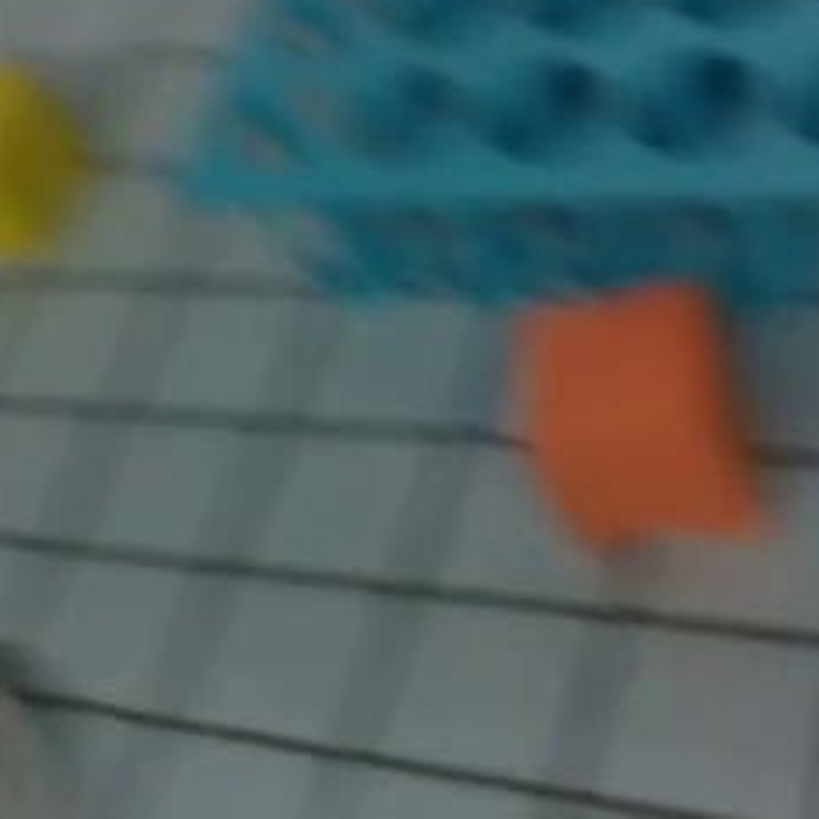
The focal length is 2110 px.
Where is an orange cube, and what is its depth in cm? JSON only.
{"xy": [642, 456], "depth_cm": 39.3}
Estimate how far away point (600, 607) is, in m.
0.415
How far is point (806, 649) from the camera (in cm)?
38.8
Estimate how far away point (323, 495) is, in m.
0.465
